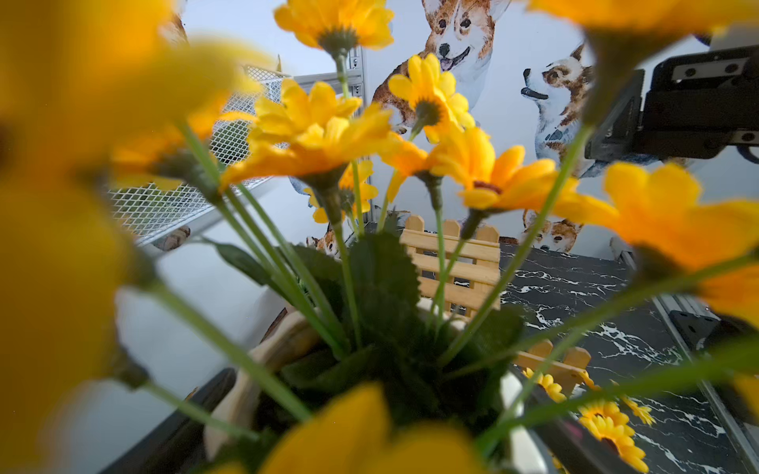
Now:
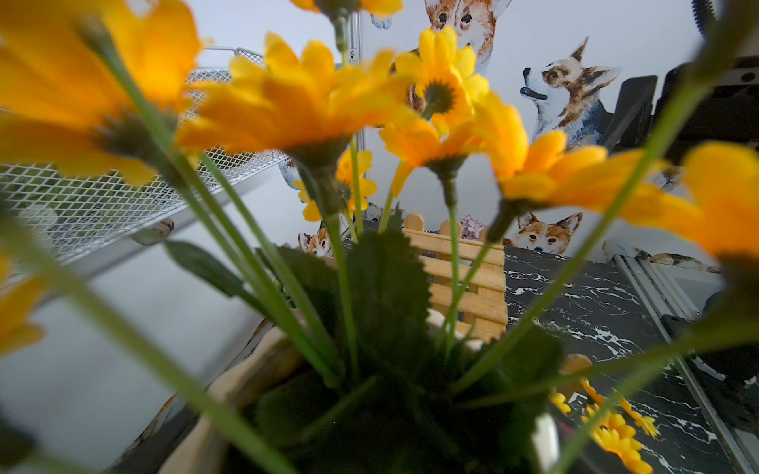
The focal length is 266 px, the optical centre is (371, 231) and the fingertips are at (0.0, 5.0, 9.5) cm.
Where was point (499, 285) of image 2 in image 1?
[493, 280]
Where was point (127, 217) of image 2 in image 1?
[151, 224]
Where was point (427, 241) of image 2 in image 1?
[426, 240]
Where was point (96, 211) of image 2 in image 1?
[126, 219]
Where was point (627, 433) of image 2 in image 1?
[621, 420]
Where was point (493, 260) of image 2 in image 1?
[489, 257]
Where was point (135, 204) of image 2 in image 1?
[158, 213]
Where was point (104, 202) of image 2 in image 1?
[132, 211]
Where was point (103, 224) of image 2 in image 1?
[132, 231]
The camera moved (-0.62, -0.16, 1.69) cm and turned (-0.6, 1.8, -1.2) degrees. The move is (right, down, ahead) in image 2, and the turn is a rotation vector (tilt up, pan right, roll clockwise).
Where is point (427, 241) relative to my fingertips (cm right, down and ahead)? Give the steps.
Same point in image 1: (426, 240)
Lens distortion: small, but non-square pixels can throw off triangulation
Depth by eye ≈ 26.7 cm
Right of the camera = (x - centre x) · depth / focal length = (427 - 371) · 26.7 / 266 = 5.6 cm
Down from the camera = (y - centre y) · depth / focal length = (241 - 231) · 26.7 / 266 = 1.0 cm
Offset = (right, down, depth) - fingertips = (5.6, 1.0, 26.7) - (0.0, 5.0, 9.5) = (5.6, -4.0, 17.2) cm
Between the fingers? no
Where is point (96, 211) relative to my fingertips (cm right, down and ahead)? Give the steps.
Same point in image 1: (126, 219)
Lens distortion: small, but non-square pixels can throw off triangulation
Depth by eye ≈ 18.9 cm
Right of the camera = (x - centre x) · depth / focal length = (96 - 371) · 18.9 / 266 = -19.5 cm
Down from the camera = (y - centre y) · depth / focal length = (211 - 231) · 18.9 / 266 = -1.4 cm
Offset = (right, down, depth) - fingertips = (-19.5, -1.4, 18.9) - (0.0, 5.0, 9.5) = (-19.5, -6.4, 9.4) cm
Between the fingers? no
